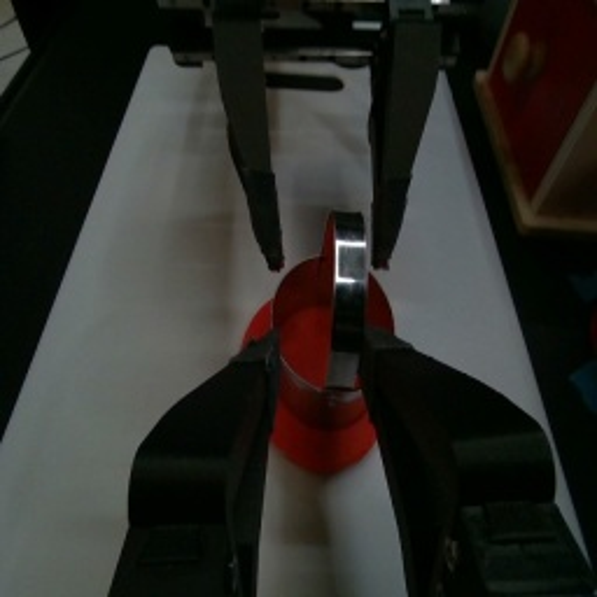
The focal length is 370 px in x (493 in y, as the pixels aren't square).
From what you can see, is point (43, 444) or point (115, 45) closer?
point (43, 444)

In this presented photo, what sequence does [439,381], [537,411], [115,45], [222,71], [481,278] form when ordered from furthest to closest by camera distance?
[115,45], [481,278], [537,411], [222,71], [439,381]

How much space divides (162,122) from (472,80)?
28.8cm

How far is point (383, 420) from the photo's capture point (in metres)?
0.119

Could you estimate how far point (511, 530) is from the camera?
0.222 ft

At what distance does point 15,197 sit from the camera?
251 mm

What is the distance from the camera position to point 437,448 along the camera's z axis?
0.257 ft

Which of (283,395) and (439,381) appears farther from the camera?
(283,395)

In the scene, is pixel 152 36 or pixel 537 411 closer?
pixel 537 411

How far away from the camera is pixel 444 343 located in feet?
0.688

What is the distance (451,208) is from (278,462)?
0.184 meters

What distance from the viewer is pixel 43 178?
0.857 feet

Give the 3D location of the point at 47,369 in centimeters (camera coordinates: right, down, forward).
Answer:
(-13.3, 2.8, 19.3)

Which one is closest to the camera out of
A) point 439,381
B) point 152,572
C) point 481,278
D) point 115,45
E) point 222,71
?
point 152,572

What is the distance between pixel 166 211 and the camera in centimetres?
25.1

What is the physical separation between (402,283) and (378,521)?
10.9 cm

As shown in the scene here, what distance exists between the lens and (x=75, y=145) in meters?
0.280

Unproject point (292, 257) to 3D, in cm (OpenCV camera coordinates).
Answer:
(-0.2, -2.0, 23.6)

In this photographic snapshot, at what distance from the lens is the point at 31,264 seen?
0.225 meters

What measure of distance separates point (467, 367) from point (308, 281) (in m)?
0.097

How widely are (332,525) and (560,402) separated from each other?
13.8cm

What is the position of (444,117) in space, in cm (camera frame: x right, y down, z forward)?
(12.9, -11.8, 31.6)

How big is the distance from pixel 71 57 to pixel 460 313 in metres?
0.377
